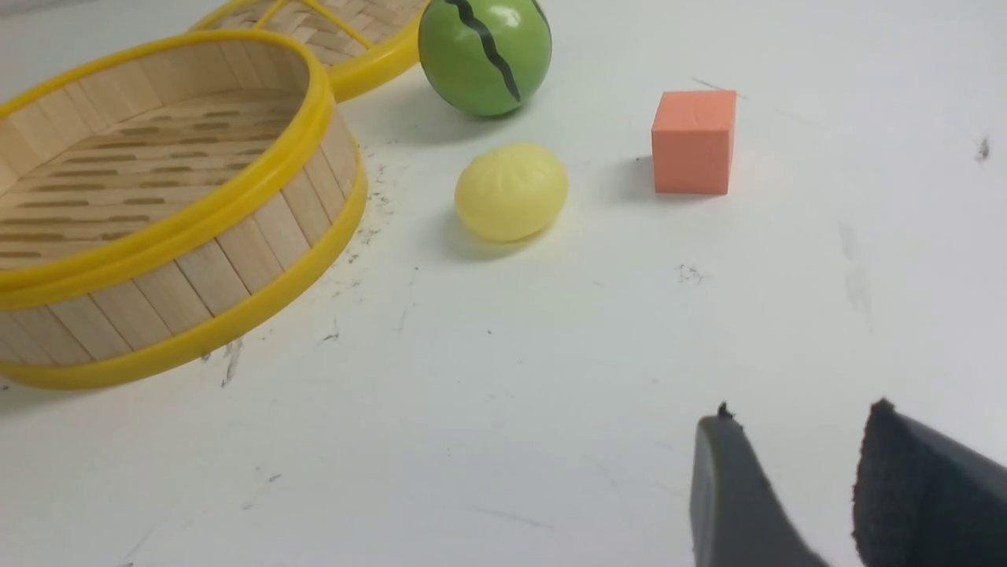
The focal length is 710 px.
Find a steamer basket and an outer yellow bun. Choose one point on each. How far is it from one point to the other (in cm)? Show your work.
Steamer basket: at (183, 183), depth ≈ 38.1 cm
Outer yellow bun: at (512, 182), depth ≈ 31.0 cm
Offset across the image ≈ 17.6 cm
Depth offset = 38.1 - 31.0 = 7.1 cm
Straight-line distance = sqrt(offset across the image^2 + depth offset^2) = sqrt(17.6^2 + 7.1^2) = 19.0 cm
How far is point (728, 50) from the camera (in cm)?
40.9
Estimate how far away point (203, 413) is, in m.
0.302
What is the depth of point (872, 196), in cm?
30.0
